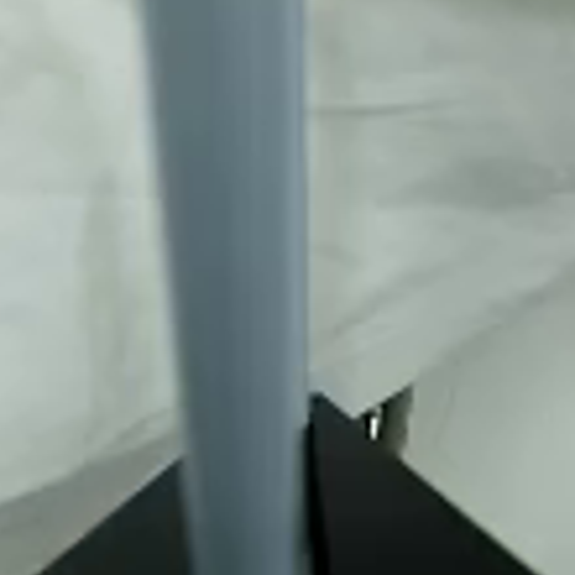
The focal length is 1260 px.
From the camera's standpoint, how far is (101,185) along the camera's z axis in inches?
11.12

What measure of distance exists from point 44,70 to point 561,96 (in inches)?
5.20

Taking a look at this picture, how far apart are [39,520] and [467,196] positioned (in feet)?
0.424

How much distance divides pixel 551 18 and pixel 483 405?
0.100 m

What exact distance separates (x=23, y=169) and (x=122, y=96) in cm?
2.8

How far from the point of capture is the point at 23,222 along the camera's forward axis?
0.276m

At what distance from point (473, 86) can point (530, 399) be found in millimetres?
82

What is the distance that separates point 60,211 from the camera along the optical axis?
0.916ft

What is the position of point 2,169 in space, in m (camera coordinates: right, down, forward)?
(-0.063, -0.026, 0.275)

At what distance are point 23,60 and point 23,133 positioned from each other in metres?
0.016

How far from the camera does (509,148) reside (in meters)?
0.315

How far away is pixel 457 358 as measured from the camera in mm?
321

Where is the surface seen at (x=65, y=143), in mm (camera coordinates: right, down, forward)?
(-50, -32, 279)

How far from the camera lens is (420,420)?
0.317 m

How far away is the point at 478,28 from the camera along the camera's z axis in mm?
315

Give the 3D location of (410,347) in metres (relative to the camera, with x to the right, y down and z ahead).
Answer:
(0.030, 0.015, 0.312)

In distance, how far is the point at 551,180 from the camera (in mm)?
322

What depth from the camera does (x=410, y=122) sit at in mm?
304
